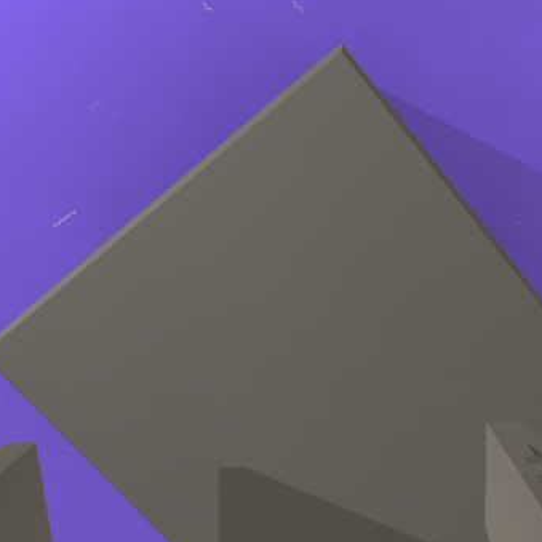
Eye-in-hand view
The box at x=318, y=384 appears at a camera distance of 5 inches.
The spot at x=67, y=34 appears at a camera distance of 7 inches.
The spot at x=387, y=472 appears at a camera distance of 5 inches.
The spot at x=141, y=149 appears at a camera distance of 7 inches.
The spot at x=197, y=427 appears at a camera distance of 5 inches.
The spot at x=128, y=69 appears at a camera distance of 7 inches.
